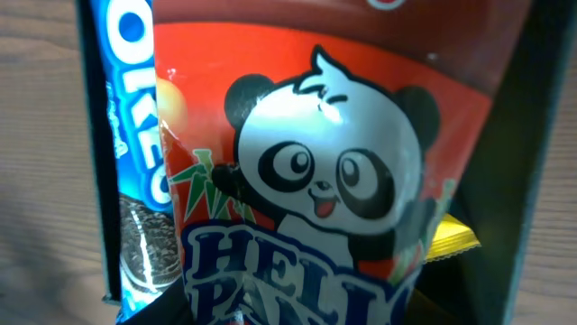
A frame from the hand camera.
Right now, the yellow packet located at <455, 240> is 10 centimetres from the gripper tips.
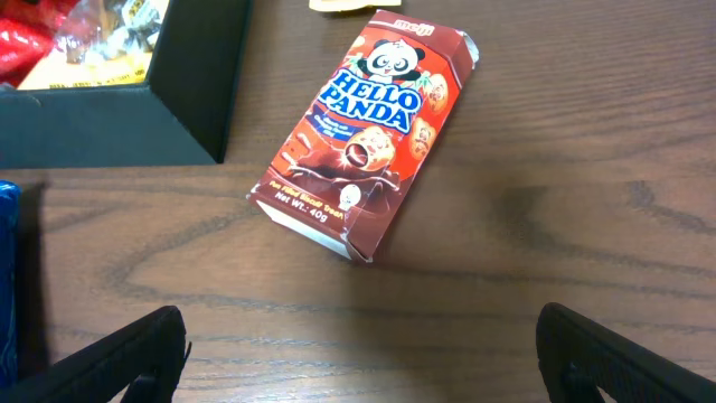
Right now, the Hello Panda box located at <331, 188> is 9 centimetres from the gripper tips.
